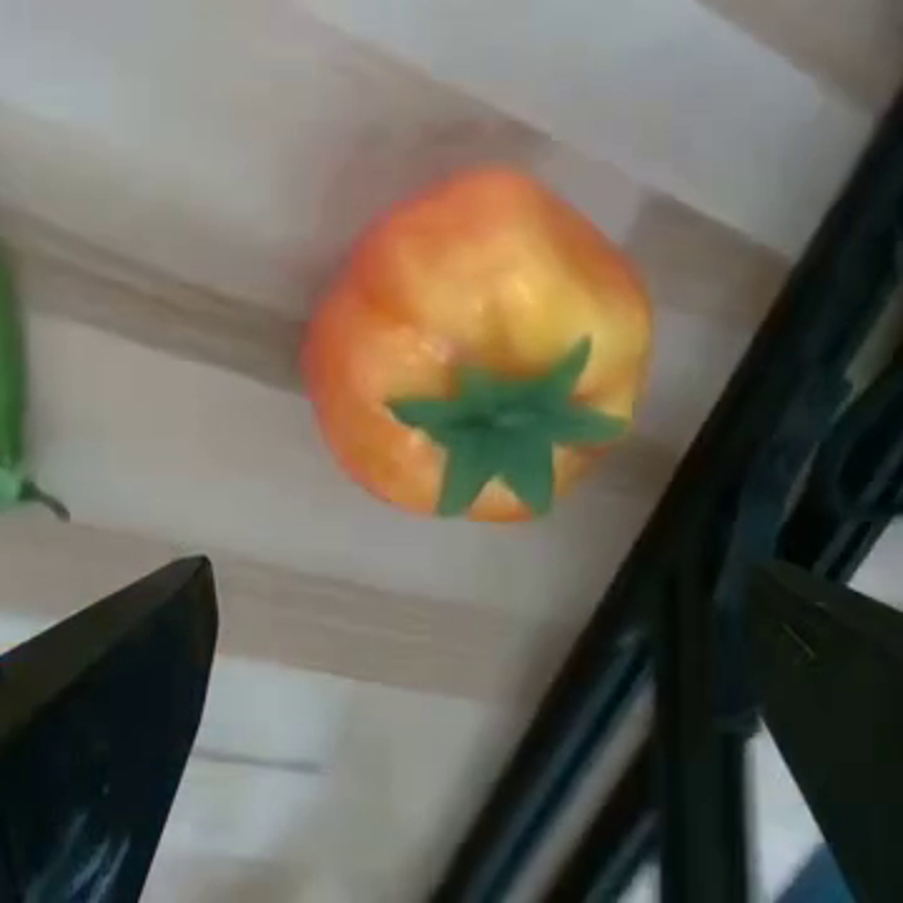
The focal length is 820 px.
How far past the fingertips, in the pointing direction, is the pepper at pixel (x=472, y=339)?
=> ~2.7 in
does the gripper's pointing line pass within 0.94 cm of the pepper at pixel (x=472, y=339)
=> no
